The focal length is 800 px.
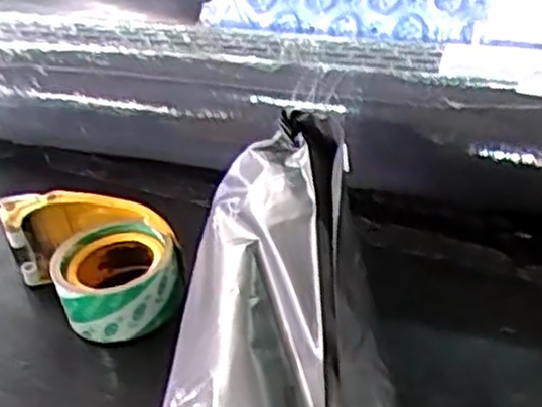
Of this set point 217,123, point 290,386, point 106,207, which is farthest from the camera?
point 217,123

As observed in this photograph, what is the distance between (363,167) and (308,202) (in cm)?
17.0

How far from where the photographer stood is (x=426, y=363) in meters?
0.526

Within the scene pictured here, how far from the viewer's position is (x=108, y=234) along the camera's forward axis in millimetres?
606

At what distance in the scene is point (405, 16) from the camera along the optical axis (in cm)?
78.0

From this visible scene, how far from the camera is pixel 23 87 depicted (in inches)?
30.30

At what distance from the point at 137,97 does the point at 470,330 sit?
366 millimetres

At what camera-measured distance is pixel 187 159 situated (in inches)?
29.08

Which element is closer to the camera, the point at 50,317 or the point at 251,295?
the point at 251,295

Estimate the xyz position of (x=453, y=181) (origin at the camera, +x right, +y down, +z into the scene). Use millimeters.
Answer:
(147, -17, 636)

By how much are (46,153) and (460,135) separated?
41.3 centimetres

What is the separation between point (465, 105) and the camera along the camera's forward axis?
60.4 centimetres

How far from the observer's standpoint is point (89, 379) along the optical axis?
1.858 ft

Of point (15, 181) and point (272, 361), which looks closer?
point (272, 361)

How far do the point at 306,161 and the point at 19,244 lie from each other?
0.240 metres

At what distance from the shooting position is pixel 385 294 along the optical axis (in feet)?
1.848

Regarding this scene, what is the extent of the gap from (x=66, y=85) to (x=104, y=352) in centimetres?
28.3

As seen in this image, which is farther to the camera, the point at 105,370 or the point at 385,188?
the point at 385,188

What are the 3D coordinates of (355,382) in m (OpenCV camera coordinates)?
(0.042, 0.089, 0.399)

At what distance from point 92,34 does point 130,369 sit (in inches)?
16.06

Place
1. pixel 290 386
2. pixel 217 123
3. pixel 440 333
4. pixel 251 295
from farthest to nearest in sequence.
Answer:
pixel 217 123 → pixel 440 333 → pixel 251 295 → pixel 290 386

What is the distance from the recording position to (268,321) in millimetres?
454

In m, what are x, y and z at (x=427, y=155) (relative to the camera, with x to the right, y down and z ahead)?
(0.125, -0.038, 0.632)
